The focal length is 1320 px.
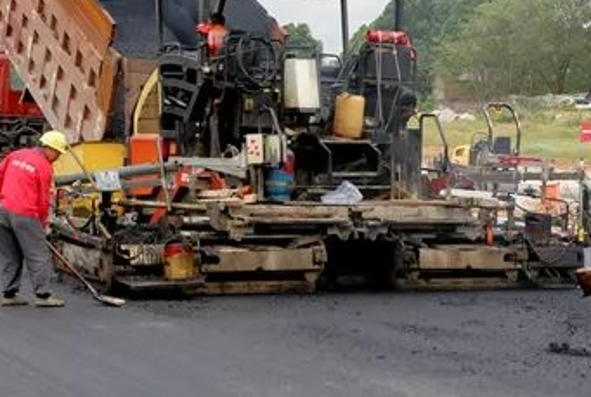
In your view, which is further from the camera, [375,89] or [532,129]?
[532,129]

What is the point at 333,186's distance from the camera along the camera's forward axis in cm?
1109

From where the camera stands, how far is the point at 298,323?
9140 mm

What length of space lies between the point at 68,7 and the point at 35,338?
534 centimetres

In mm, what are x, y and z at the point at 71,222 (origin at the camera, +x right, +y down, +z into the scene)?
(-1849, 199, 11067)

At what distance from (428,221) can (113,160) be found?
3.05 meters

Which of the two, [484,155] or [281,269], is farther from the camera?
[484,155]

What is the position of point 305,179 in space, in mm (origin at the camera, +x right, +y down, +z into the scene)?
(88, -161, 11124)

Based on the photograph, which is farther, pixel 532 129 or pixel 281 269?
pixel 532 129

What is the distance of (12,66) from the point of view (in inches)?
594

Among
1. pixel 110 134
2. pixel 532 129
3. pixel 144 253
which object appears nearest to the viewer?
pixel 144 253

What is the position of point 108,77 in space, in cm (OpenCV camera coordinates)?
(-170, -110, 1207)

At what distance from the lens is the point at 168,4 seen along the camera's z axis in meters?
11.9

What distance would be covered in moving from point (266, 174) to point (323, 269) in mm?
894

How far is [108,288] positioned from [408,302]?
233 cm

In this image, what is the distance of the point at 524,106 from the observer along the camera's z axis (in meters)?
59.1

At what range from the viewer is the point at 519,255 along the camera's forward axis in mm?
11151

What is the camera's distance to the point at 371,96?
1124 cm

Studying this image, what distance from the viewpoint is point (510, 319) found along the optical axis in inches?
374

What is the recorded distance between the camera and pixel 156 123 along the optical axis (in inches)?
449

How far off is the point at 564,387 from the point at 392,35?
15.9 feet

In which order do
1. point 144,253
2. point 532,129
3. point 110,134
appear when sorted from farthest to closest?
point 532,129 > point 110,134 > point 144,253

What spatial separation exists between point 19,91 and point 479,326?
825cm
